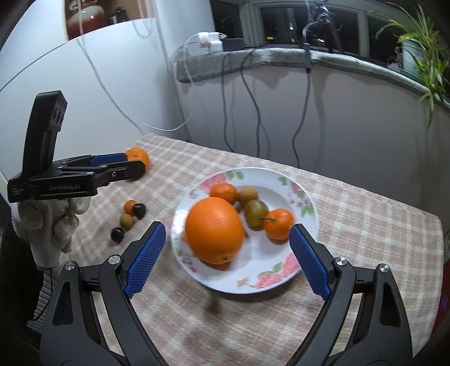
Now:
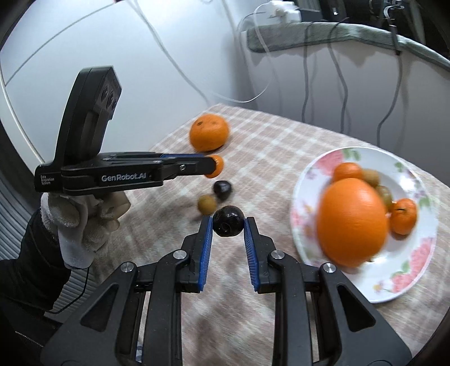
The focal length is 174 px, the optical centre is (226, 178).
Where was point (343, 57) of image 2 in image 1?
[258, 82]
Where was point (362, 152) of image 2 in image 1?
[246, 171]
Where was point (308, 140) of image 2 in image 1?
[209, 164]
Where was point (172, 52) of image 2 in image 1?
[110, 89]
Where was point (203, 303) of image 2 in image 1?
hidden
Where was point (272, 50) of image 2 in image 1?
[196, 80]
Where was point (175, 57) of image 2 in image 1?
[113, 93]
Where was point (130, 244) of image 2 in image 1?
[80, 253]
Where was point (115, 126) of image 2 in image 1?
[66, 158]
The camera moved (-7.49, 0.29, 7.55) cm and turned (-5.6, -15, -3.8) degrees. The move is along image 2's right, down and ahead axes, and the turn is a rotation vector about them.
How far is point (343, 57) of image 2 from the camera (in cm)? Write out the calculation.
Same point in image 1: (258, 82)
Lens distortion: too large to triangulate
Depth by eye ≈ 25.5 cm
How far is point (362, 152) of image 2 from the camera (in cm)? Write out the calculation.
Same point in image 1: (246, 171)
Lens distortion: too large to triangulate
Depth by eye ≈ 16.7 cm
